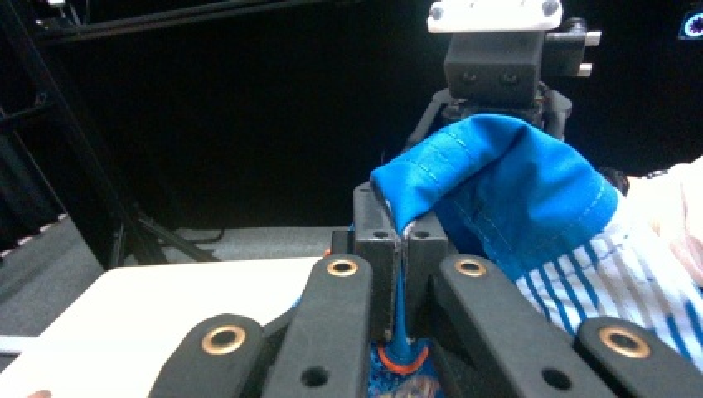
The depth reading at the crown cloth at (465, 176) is 3.7in.
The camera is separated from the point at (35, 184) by 81.0in.
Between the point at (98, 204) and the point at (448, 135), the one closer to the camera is the point at (448, 135).
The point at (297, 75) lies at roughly 47.5in from the camera.
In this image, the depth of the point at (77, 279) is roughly 66.2in.
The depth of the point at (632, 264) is 4.1in.
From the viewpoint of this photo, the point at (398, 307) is 3.3in away.
